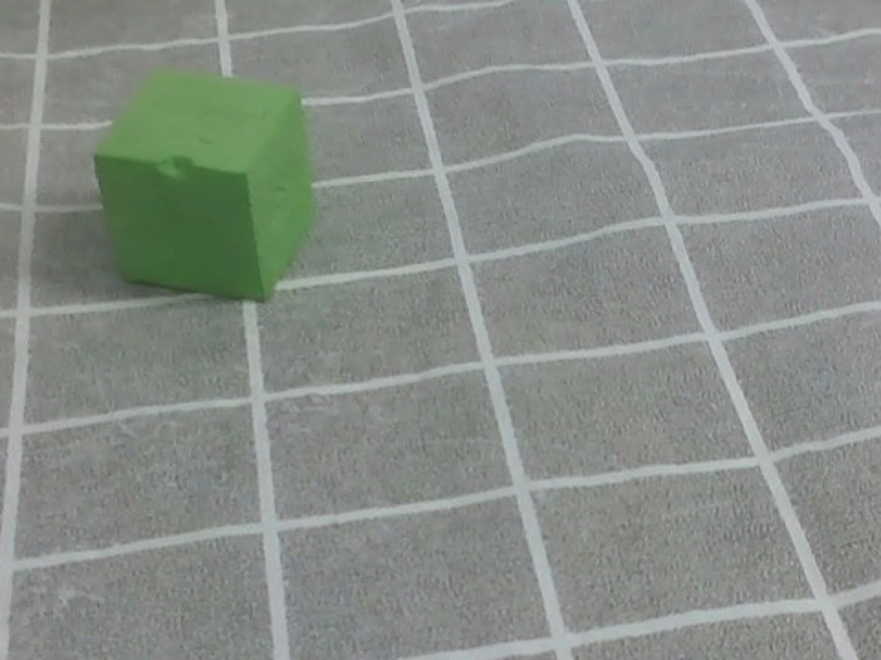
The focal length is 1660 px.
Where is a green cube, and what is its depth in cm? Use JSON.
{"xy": [207, 143], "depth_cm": 34.3}
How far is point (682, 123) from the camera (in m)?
0.410
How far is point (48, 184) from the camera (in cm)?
40.1
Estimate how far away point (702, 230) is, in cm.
37.7
